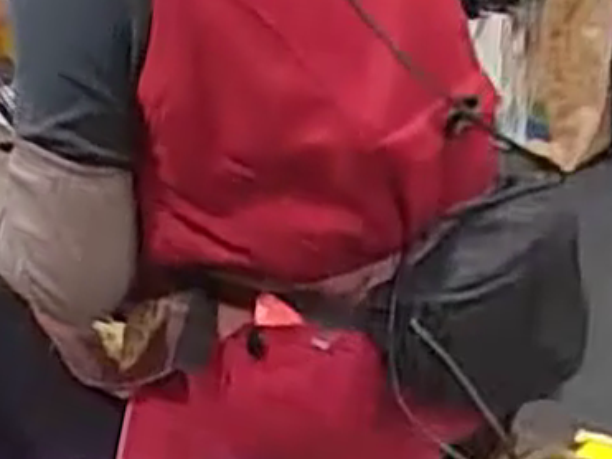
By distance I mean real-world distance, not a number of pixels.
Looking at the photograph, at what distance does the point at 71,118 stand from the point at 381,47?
0.21m

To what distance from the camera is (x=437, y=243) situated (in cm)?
90.4

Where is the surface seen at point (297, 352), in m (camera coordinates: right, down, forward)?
(-0.006, 0.087, 0.875)

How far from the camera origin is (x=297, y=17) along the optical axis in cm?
82.5

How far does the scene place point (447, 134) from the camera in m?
0.93

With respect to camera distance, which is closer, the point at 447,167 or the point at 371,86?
the point at 371,86

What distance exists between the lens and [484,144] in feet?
3.08

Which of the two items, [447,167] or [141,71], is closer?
[141,71]

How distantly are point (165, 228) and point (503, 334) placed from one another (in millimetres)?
248

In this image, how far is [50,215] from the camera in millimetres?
886

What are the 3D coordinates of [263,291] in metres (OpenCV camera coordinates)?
(-0.030, 0.044, 0.876)

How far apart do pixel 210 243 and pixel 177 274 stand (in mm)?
40

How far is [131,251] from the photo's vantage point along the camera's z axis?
90.2cm

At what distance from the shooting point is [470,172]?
935 mm

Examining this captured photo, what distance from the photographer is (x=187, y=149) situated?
0.86m

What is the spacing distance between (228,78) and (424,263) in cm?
19.1

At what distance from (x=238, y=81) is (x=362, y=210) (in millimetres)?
124

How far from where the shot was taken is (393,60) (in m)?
0.81

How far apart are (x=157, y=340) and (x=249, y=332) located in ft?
0.29

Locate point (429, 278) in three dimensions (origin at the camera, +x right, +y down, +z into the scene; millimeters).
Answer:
(87, 34, 884)
